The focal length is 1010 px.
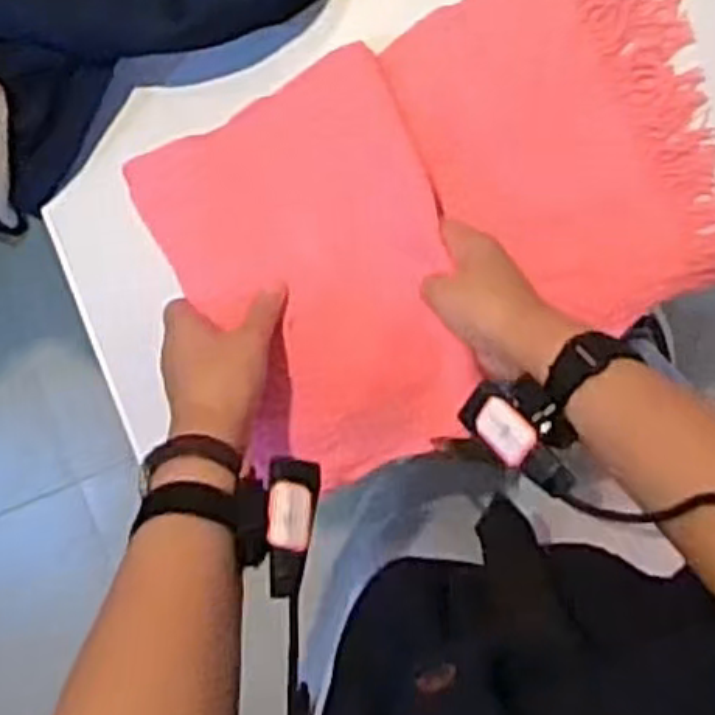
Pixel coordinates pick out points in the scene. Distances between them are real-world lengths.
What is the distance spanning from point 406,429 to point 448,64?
0.254 meters

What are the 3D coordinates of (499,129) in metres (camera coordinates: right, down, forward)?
(0.098, -0.156, 0.677)

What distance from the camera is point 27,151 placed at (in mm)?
736

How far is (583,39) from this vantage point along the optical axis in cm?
66.7

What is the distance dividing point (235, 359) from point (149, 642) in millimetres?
182

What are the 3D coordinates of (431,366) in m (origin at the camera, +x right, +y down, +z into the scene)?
(0.051, 0.005, 0.695)

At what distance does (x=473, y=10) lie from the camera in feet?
2.230

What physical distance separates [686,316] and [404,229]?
2.479 feet

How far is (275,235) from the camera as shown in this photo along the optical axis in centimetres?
69.4

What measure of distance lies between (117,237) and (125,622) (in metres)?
0.300

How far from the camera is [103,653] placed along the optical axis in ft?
1.651

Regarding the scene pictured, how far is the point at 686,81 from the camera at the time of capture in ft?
2.195

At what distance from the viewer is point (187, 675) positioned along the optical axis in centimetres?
49.2

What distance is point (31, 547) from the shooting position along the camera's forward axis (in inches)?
60.26

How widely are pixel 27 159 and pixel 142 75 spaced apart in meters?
0.103

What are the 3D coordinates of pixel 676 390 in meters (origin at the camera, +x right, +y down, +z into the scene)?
(0.161, 0.016, 0.504)

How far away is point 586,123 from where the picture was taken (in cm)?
66.8

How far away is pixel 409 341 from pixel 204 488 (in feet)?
0.627
